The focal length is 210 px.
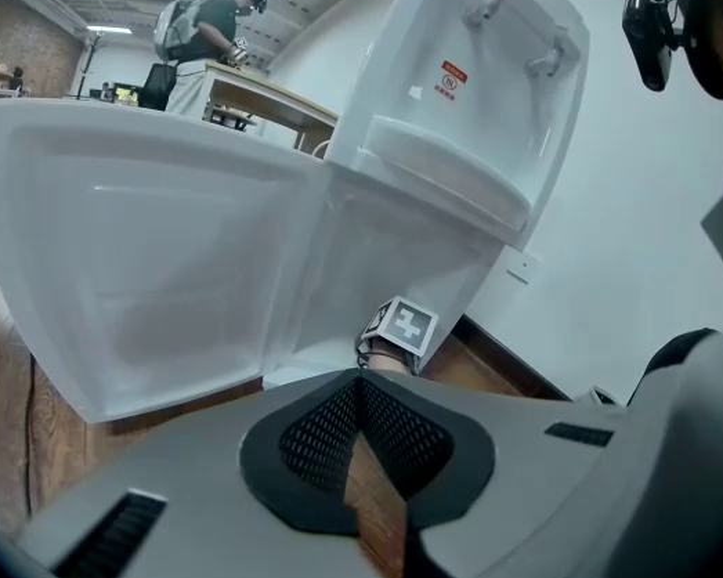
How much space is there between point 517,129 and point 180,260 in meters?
0.413

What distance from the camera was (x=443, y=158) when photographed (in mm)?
151

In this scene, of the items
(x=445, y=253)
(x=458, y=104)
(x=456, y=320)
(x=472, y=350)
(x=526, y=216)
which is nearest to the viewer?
(x=458, y=104)

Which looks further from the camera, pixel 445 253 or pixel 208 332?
pixel 445 253

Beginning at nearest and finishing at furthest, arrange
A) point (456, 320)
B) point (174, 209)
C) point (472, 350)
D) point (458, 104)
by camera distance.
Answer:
point (174, 209) < point (458, 104) < point (456, 320) < point (472, 350)

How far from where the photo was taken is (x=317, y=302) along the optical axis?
318 millimetres

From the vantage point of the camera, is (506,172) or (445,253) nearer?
(506,172)

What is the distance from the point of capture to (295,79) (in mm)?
1949

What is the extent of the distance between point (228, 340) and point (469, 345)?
2.544ft

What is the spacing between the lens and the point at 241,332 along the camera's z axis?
253 millimetres

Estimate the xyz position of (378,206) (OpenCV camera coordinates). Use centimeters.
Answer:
(2.0, -9.8, 23.5)

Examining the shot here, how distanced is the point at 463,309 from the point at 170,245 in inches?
15.56

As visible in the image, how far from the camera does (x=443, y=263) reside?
0.983 ft

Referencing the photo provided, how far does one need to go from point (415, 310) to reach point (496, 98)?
0.937 ft

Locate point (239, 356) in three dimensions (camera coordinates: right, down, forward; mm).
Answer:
(-172, 99, 271)

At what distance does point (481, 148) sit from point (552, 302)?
61.8 cm

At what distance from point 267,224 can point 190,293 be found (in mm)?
113

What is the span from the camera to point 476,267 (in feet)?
0.955

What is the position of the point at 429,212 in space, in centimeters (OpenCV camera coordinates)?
(8.2, -9.2, 23.4)

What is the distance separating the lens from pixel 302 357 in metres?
0.360

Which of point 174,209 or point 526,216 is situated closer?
point 174,209

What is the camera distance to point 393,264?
0.314 meters

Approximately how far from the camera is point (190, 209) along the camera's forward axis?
144 millimetres
